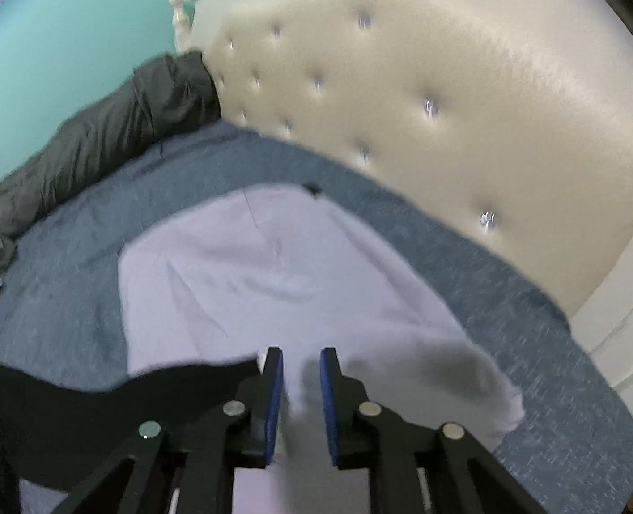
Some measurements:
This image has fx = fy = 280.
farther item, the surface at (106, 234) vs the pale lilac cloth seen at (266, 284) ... surface at (106, 234)
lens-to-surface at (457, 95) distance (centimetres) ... 22.2
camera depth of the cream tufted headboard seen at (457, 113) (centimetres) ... 23.3
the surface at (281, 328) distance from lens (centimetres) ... 18.0
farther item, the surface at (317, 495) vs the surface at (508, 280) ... surface at (508, 280)
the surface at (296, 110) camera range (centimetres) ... 44.5
